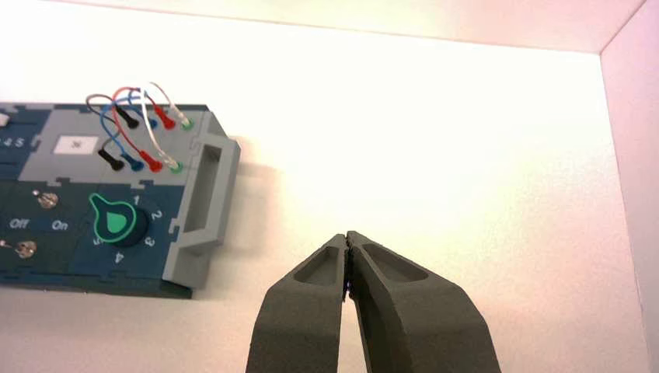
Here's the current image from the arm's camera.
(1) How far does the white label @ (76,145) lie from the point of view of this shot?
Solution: roughly 38.7 cm
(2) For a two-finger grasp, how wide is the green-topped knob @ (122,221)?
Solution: roughly 5.0 cm
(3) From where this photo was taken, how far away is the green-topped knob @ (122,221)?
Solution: roughly 31.9 cm
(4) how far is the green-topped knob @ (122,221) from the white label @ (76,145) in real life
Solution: roughly 14.4 cm
